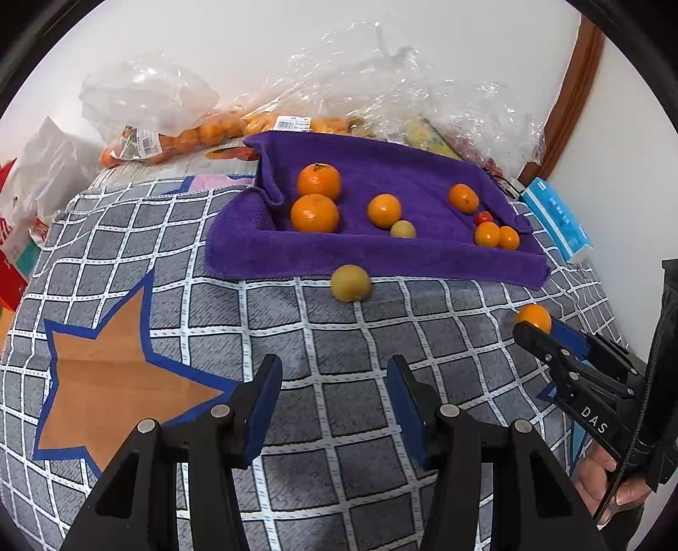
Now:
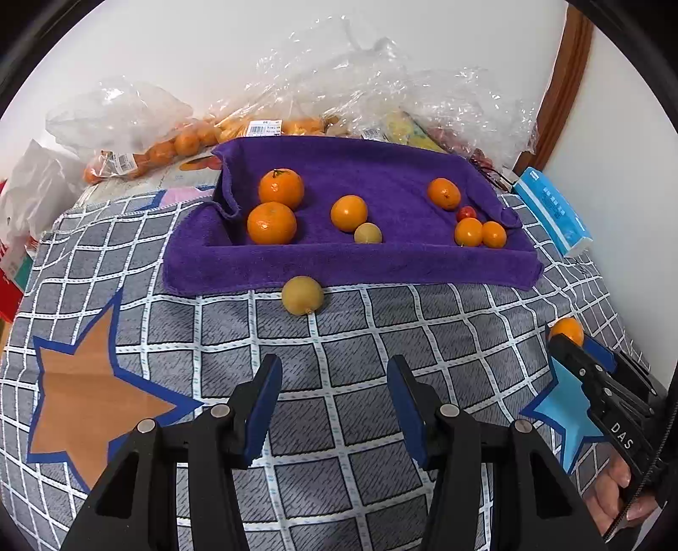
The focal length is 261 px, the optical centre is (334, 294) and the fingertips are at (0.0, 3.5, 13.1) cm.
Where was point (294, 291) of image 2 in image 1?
[344, 279]
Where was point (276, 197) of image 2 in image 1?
[316, 189]
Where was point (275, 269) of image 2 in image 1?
[324, 257]
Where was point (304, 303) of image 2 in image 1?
[354, 290]
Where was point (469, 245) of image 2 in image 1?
[488, 246]
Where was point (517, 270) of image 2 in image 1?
[529, 271]
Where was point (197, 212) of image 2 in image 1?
[242, 197]
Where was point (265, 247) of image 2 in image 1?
[319, 235]
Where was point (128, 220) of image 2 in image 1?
[154, 203]
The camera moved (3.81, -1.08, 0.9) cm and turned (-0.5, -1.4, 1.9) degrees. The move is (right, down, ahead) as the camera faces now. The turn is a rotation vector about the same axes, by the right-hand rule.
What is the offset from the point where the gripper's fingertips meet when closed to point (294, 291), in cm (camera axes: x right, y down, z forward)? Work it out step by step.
Same point in image 1: (344, 279)
Lens distortion: small
Without the rotation = (344, 279) rotated by (0.5, 1.4, -1.9) degrees = (350, 276)
Shift in x = 350 - 294 = 56 px
Pixels from centre = 350 - 334 = 16 px
Depth = (focal length * move right - pixels from centre * move ahead) / shift = (261 * 3.81 - 16 * 0.9) / 56 = (994.41 - 14.4) / 56 = 980.01 / 56 = 17.5 cm
Right of the camera = (x - centre x) * depth / focal length = (294 - 334) * 17.5 / 261 = -2.7 cm
Down from the camera = (y - centre y) * depth / focal length = (291 - 294) * 17.5 / 261 = -0.2 cm
Offset = (right, down, depth) - fingertips = (-2.7, -0.2, 17.5) - (0.0, 3.5, 13.1) = (-2.7, -3.7, 4.4) cm
Would the fingertips close on that exact spot? no
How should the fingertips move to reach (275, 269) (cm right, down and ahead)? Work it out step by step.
Same point in image 1: (324, 257)
Lens distortion: small
Without the rotation = (324, 257) rotated by (0.5, 1.4, -1.9) degrees = (329, 255)
Shift in x = 329 - 275 = 54 px
Pixels from centre = 329 - 334 = -5 px
Depth = (focal length * move right - pixels from centre * move ahead) / shift = (261 * 3.81 - (-5) * 0.9) / 54 = (994.41 - (-4.5)) / 54 = 998.91 / 54 = 18.5 cm
Right of the camera = (x - centre x) * depth / focal length = (275 - 334) * 18.5 / 261 = -4.2 cm
Down from the camera = (y - centre y) * depth / focal length = (269 - 294) * 18.5 / 261 = -1.8 cm
Offset = (right, down, depth) - fingertips = (-4.2, -1.8, 18.5) - (0.0, 3.5, 13.1) = (-4.2, -5.3, 5.4) cm
Would the fingertips close on that exact spot? no
